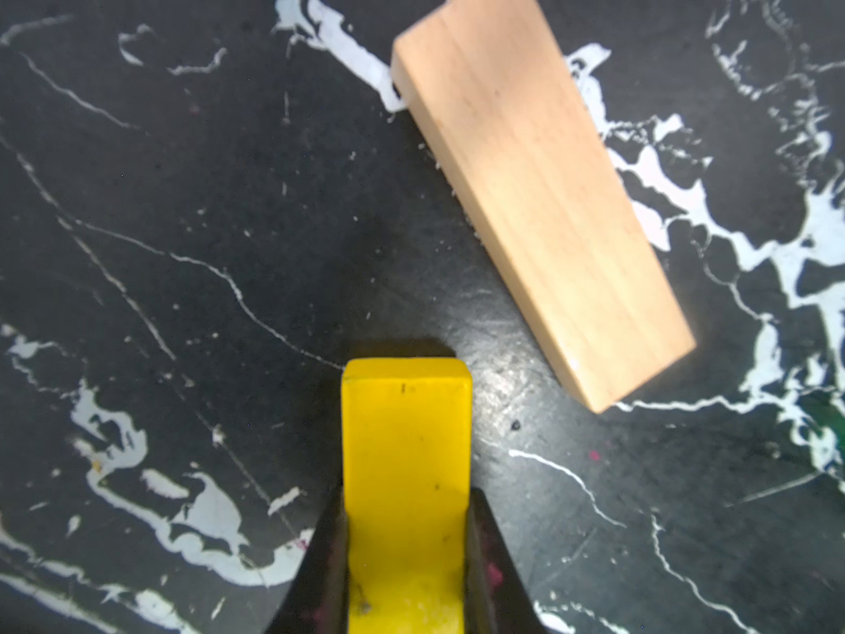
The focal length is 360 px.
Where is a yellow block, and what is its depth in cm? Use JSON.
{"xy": [405, 399], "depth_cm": 7.8}
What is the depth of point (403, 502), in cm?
8.1
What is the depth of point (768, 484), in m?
0.110
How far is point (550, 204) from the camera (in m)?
0.077
